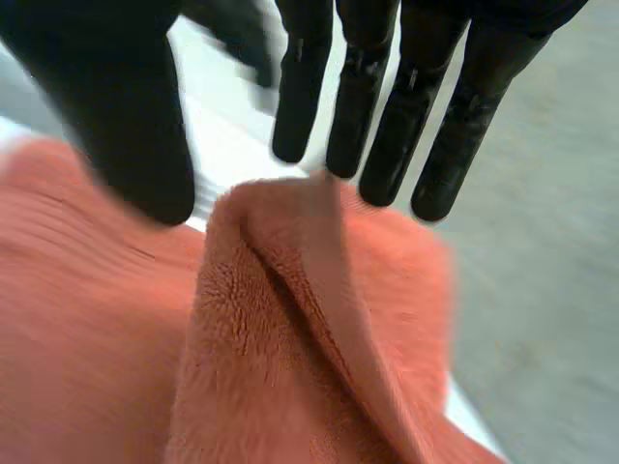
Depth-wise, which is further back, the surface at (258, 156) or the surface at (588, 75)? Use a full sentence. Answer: Comparing the surface at (258, 156) with the surface at (588, 75), the object at greater depth is the surface at (258, 156).
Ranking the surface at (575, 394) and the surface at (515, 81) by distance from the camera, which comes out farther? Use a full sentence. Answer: Measured from the camera, the farther of the surface at (575, 394) and the surface at (515, 81) is the surface at (515, 81).
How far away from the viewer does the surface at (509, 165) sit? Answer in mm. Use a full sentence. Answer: In camera coordinates, the surface at (509, 165) has a depth of 619mm.
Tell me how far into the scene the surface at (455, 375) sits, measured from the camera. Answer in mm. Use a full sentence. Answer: The photo places the surface at (455, 375) at a depth of 576mm.
